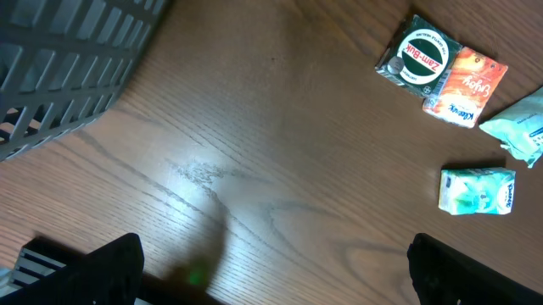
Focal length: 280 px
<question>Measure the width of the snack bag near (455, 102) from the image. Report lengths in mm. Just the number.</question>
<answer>54</answer>
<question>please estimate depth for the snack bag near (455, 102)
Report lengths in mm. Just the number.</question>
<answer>294</answer>
